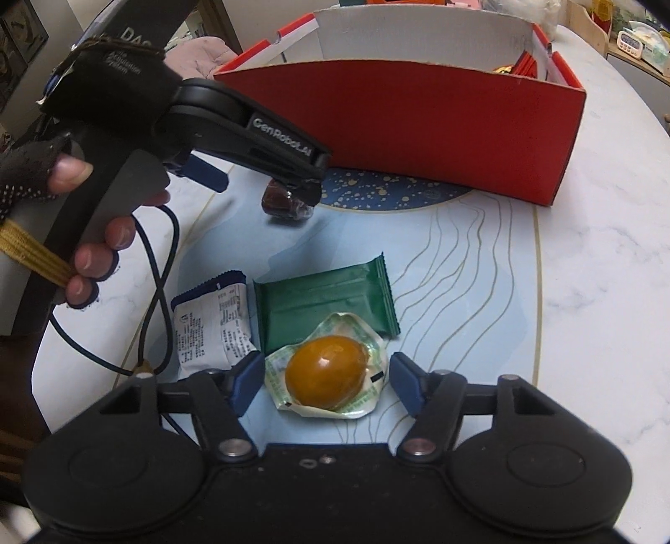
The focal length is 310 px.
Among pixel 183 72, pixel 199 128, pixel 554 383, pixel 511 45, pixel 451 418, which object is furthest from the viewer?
pixel 183 72

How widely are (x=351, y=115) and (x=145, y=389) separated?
0.688 feet

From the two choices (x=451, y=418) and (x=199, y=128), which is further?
(x=199, y=128)

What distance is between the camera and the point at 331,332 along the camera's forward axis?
15.9 centimetres

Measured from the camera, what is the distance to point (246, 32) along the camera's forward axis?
92.8 centimetres

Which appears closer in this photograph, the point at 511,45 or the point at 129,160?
the point at 129,160

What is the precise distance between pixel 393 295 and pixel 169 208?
250 millimetres

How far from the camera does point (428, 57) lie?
293 millimetres

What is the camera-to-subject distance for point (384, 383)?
151mm

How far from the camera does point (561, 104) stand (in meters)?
0.12

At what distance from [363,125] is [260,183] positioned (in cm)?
11.6

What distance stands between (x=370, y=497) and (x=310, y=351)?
95mm

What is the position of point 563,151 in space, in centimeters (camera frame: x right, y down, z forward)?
(15.6, -8.9, 15.0)

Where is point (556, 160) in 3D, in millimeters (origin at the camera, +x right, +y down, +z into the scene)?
(155, -85, 158)

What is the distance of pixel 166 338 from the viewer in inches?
8.42

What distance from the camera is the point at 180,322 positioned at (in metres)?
0.20

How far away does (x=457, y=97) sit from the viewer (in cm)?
15.4

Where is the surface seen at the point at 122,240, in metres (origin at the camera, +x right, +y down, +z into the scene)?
(-0.095, -0.020, 0.120)

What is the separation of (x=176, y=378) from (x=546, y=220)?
29.8 cm

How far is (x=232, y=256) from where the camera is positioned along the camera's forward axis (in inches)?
9.41

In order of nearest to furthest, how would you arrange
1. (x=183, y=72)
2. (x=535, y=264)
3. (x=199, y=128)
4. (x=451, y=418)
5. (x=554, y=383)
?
(x=451, y=418)
(x=199, y=128)
(x=554, y=383)
(x=535, y=264)
(x=183, y=72)

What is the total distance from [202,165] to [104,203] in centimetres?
11.8

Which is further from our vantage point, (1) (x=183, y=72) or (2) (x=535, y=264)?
(1) (x=183, y=72)
